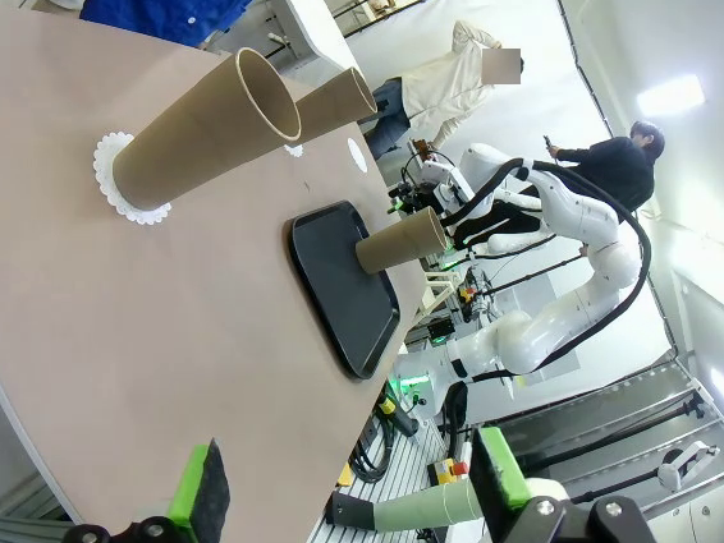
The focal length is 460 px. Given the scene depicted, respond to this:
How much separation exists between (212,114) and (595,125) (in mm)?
3593

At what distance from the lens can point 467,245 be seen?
260.3 cm

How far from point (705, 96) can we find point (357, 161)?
2.578 metres

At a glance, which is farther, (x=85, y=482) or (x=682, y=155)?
(x=682, y=155)

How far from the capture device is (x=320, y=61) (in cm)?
143.7

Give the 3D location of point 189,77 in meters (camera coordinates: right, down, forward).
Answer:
(-0.225, -0.258, 0.547)

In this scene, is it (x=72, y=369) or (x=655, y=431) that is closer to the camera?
(x=72, y=369)

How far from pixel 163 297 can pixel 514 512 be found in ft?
1.170

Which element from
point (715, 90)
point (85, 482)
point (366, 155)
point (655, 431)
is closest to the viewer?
point (85, 482)

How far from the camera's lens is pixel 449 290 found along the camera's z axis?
2.496 m

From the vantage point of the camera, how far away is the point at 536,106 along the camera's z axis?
316.8 cm

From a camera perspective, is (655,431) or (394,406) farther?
(655,431)

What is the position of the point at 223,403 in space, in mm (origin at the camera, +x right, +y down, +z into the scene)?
(-127, 120, 401)

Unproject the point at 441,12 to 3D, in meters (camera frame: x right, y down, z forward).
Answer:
(0.547, -1.771, 2.794)

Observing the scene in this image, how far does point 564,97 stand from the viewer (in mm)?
3123

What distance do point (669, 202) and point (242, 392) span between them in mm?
4126

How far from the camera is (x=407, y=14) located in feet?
9.286

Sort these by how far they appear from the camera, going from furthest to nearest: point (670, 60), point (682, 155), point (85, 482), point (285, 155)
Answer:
1. point (682, 155)
2. point (670, 60)
3. point (285, 155)
4. point (85, 482)

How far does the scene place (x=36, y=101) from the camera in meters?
0.302

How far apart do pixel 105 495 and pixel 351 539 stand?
60.0cm

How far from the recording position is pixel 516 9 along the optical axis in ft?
9.026

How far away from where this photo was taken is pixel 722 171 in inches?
93.64

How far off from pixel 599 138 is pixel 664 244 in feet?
4.693
